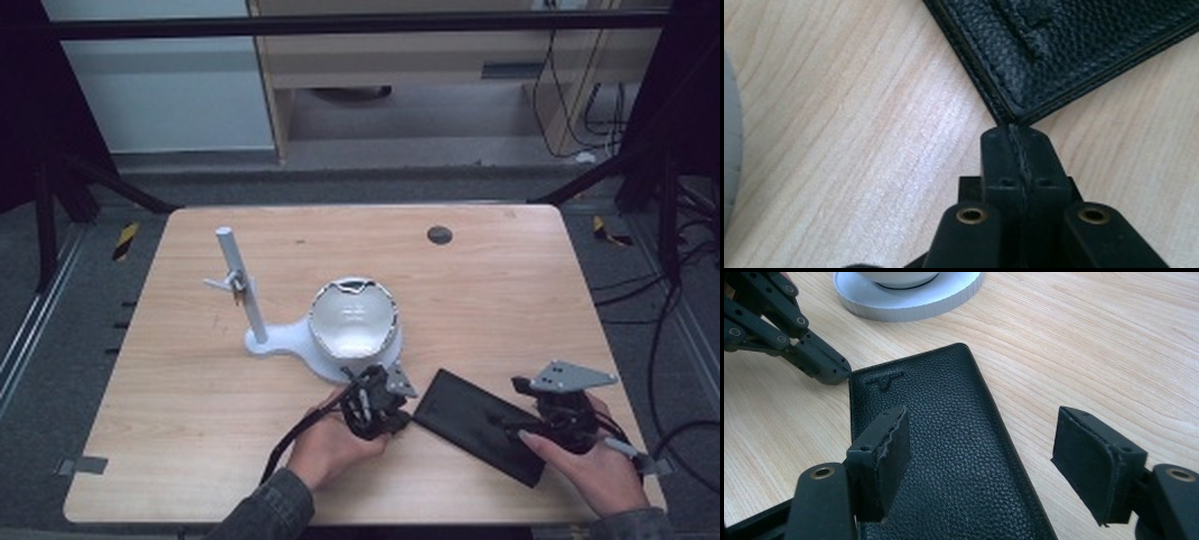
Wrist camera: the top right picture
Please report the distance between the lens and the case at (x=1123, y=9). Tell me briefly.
0.117 meters from the camera.
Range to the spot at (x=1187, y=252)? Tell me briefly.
The depth is 0.105 meters.
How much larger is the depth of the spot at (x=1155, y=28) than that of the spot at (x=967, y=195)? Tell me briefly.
It's 0.030 meters farther away.
